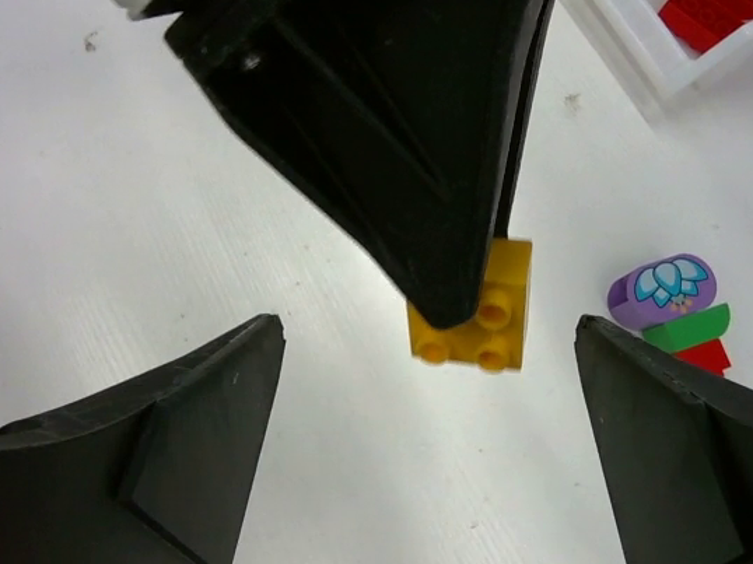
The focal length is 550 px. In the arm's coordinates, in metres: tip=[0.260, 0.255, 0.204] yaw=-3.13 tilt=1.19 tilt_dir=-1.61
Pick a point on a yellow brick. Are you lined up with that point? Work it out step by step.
Yellow brick: at (489, 342)
Where the gripper would land if lowered straight down: (426, 326)
Error right in the picture ≈ 0.015 m
Error up in the picture ≈ -0.006 m
Picture right, in the arm's axes = (cos(yaw), sin(yaw)) = (cos(-3.13), sin(-3.13)) = (-1.000, -0.012)
Picture up, in the arm's axes = (-sin(yaw), cos(yaw)) = (0.012, -1.000)
Move = error right × picture right + error up × picture up = 0.015 × (-1.000, -0.012) + (-0.006) × (0.012, -1.000) = (-0.015, 0.006) m
Goal = tip + move = (0.260, 0.255) + (-0.015, 0.006) = (0.245, 0.261) m
Length of the move = √((-0.015)² + 0.006²) = 0.016 m
Lined up (within 0.02 m)? 0.016 < 0.02, so yes
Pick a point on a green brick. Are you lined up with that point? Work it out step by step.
Green brick: at (693, 329)
Where the gripper would land if lowered straight down: (426, 326)
Error right in the picture ≈ 0.187 m
Error up in the picture ≈ 0.035 m
Picture right, in the arm's axes = (cos(yaw), sin(yaw)) = (cos(-3.13), sin(-3.13)) = (-1.000, -0.012)
Picture up, in the arm's axes = (-sin(yaw), cos(yaw)) = (0.012, -1.000)
Move = error right × picture right + error up × picture up = 0.187 × (-1.000, -0.012) + 0.035 × (0.012, -1.000) = (-0.187, -0.037) m
Goal = tip + move = (0.260, 0.255) + (-0.187, -0.037) = (0.073, 0.218) m
Length of the move = √((-0.187)² + (-0.037)²) = 0.191 m
Lined up (within 0.02 m)? 0.191 ≥ 0.02, so no
